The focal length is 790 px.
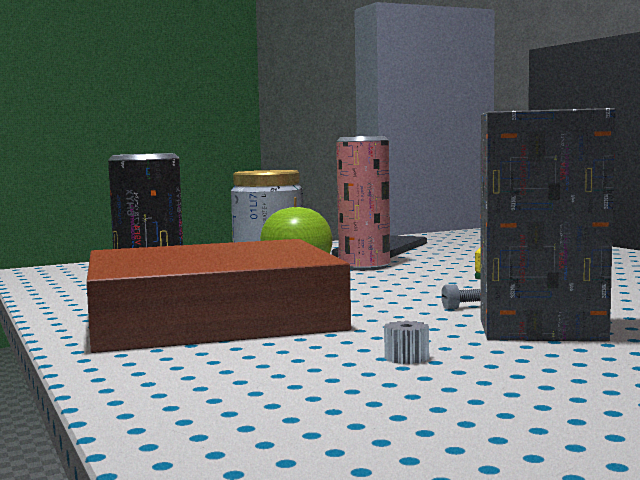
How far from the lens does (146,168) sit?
0.72 metres

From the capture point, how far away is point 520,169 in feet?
1.64

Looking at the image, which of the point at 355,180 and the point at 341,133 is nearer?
the point at 355,180

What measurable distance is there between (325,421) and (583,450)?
0.12m

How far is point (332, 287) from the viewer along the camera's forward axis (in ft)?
1.79

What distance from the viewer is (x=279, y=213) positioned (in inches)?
30.45

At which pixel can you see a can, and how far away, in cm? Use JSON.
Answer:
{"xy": [363, 202], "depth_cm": 78.7}

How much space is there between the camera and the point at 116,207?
736mm

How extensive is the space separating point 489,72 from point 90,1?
2.28 meters

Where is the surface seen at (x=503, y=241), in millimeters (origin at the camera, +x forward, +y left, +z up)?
(507, -117, -1)

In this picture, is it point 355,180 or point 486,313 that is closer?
point 486,313

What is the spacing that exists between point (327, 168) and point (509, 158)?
3701mm

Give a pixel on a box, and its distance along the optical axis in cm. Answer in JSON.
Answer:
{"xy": [547, 224], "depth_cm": 50.2}

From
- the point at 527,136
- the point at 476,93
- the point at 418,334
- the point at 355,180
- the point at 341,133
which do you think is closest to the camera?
the point at 418,334

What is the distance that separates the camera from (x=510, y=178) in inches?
19.75

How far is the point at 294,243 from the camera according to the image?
656mm

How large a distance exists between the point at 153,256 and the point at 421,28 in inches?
65.17

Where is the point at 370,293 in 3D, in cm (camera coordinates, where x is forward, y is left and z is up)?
(68.3, -4.3, -4.6)

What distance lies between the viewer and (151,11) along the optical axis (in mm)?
3985
